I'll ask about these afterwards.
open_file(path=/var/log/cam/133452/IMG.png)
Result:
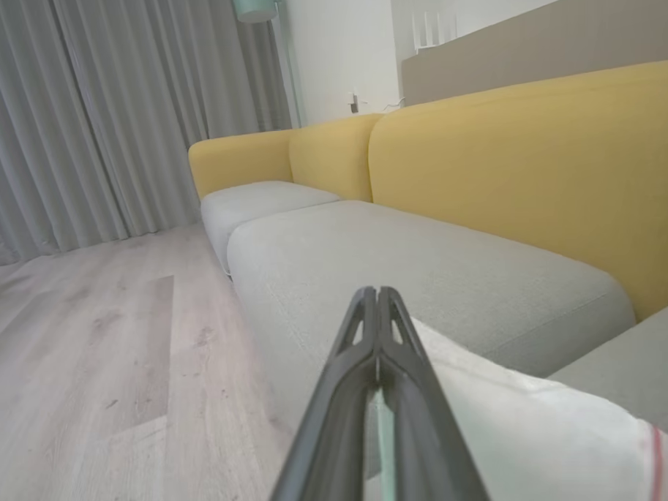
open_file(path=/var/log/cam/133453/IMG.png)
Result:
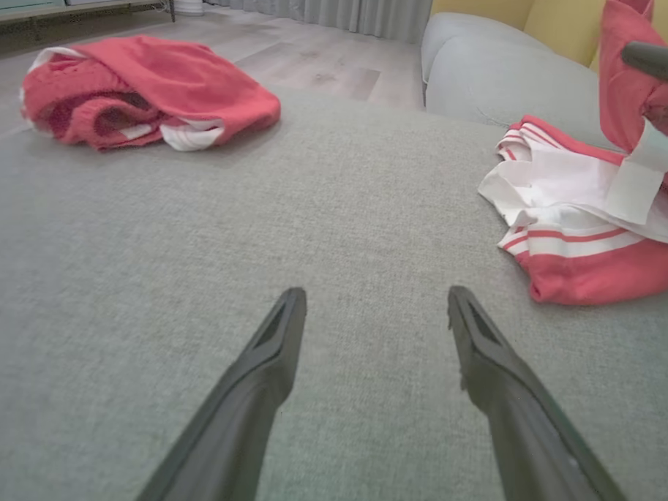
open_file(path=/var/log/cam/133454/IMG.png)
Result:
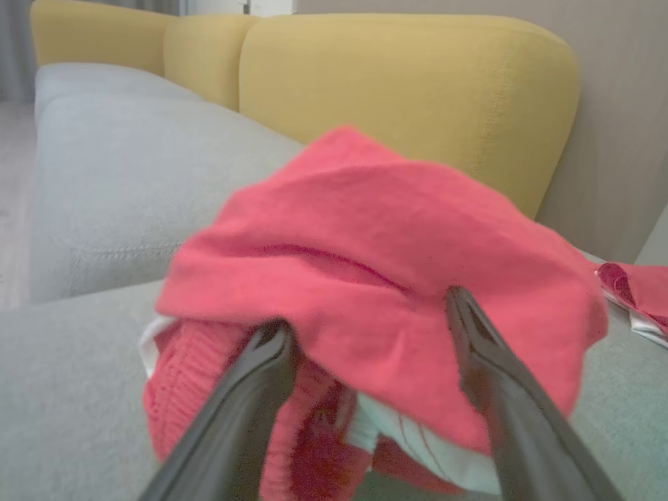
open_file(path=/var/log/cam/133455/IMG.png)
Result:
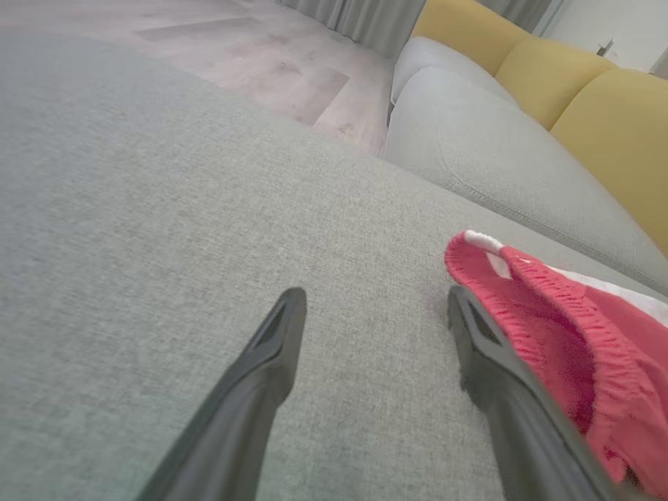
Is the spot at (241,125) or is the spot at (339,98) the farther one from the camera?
Of the spot at (241,125) and the spot at (339,98), the camera is farther from the spot at (339,98).
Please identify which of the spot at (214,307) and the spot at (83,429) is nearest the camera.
In this photo, of the spot at (214,307) and the spot at (83,429), the one closer to the camera is the spot at (83,429).
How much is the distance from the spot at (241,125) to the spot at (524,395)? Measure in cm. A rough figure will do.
The spot at (524,395) lies at a distance from the spot at (241,125) of about 27 cm.
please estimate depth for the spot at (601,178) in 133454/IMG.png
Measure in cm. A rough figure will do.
By my estimate, the spot at (601,178) in 133454/IMG.png is 73 cm from the camera.
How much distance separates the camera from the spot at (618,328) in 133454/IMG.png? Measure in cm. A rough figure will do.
The range from the camera to the spot at (618,328) in 133454/IMG.png is 29 cm.
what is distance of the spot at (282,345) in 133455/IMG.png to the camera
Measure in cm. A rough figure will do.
The z-distance from the camera to the spot at (282,345) in 133455/IMG.png is 8 cm.
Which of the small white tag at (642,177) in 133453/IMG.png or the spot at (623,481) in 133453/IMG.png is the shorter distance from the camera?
In the depth comparison of the small white tag at (642,177) in 133453/IMG.png and the spot at (623,481) in 133453/IMG.png, the closer one is the spot at (623,481) in 133453/IMG.png.
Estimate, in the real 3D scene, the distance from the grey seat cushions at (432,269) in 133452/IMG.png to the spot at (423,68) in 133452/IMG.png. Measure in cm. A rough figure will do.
A string stretched from the grey seat cushions at (432,269) in 133452/IMG.png to the spot at (423,68) in 133452/IMG.png would measure 115 cm.
